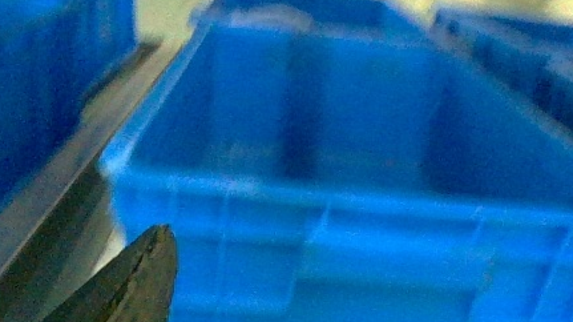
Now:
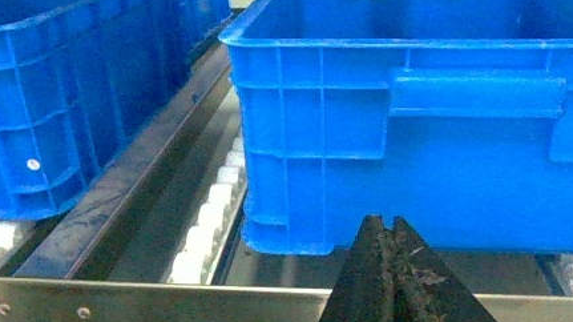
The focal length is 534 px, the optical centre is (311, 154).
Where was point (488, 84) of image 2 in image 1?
[412, 253]
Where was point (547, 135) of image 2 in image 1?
[467, 301]
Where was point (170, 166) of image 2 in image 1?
[37, 255]
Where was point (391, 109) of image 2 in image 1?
[301, 271]
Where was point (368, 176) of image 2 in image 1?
out of view
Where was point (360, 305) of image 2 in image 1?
on the gripper
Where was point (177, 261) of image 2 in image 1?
out of view
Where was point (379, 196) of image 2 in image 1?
out of view
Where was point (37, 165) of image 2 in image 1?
out of view
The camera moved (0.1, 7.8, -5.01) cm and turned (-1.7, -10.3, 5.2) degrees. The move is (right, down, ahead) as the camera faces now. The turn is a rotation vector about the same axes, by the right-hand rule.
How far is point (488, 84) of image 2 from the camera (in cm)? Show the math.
Same point in image 1: (412, 253)
Lens distortion: small
Corrected for the turn = (412, 253) rotated by (1.7, 10.3, -5.2) degrees = (524, 227)
Disparity in y = 227 − 84 = 143 px
Pixels from centre = 227 − 154 = 73 px
Depth = (focal length × move down − pixels from centre × move ahead) / disparity = (534 × 7.8 − 73 × (-5.01)) / 143 = (4165.2 − (-365.73)) / 143 = 4530.93 / 143 = 31.7 cm
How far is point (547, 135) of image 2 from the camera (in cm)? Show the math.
Same point in image 1: (467, 301)
Lens distortion: small
Corrected for the turn = (467, 301) rotated by (1.7, 10.3, -5.2) degrees = (590, 274)
Disparity in y = 274 − 135 = 139 px
Pixels from centre = 274 − 154 = 120 px
Depth = (focal length × move down − pixels from centre × move ahead) / disparity = (534 × 7.8 − 120 × (-5.01)) / 139 = (4165.2 − (-601.2)) / 139 = 4766.4 / 139 = 34.3 cm
